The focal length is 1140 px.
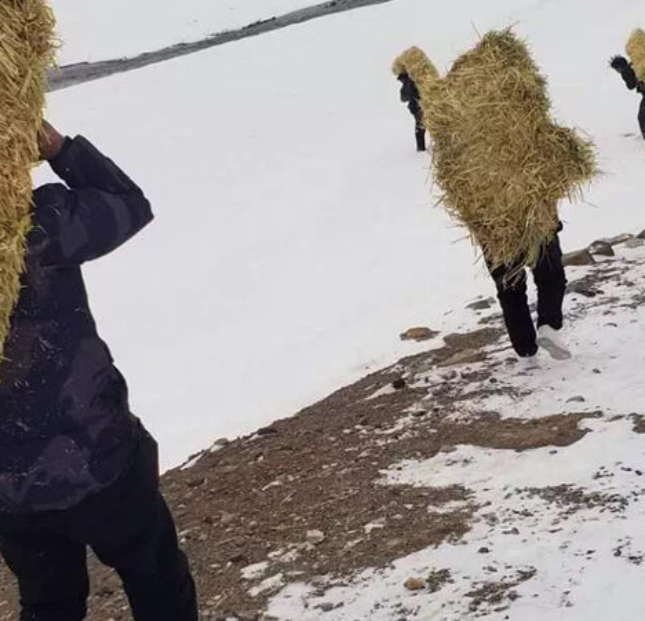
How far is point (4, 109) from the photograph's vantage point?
3.75m

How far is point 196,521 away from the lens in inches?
253

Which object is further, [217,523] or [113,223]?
[217,523]

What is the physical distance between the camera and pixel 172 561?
395cm

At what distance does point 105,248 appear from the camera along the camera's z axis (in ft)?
11.9

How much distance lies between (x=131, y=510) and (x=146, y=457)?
0.60 ft

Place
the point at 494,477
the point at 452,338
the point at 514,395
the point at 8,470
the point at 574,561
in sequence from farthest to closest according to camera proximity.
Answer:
the point at 452,338, the point at 514,395, the point at 494,477, the point at 574,561, the point at 8,470

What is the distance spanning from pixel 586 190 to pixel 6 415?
11.3m

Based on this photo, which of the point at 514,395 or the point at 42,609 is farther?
the point at 514,395

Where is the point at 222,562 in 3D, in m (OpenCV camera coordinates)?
(-0.49, 1.25, 5.63)

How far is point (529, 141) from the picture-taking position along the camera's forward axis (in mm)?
7390

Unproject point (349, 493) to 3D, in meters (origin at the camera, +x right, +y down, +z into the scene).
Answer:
(0.14, 0.98, 6.07)

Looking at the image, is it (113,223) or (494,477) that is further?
(494,477)

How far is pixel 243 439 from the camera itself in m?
8.18

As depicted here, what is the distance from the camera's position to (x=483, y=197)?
7.42 m

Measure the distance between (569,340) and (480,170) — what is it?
1.44 metres

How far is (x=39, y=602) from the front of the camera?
3770 mm

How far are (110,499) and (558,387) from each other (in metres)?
3.99

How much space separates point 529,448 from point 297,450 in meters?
1.74

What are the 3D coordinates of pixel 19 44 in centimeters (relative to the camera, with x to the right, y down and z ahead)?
(-103, -91, 386)

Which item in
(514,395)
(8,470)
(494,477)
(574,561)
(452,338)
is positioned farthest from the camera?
(452,338)

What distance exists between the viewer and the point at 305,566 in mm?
5256

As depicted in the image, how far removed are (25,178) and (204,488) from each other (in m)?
3.74
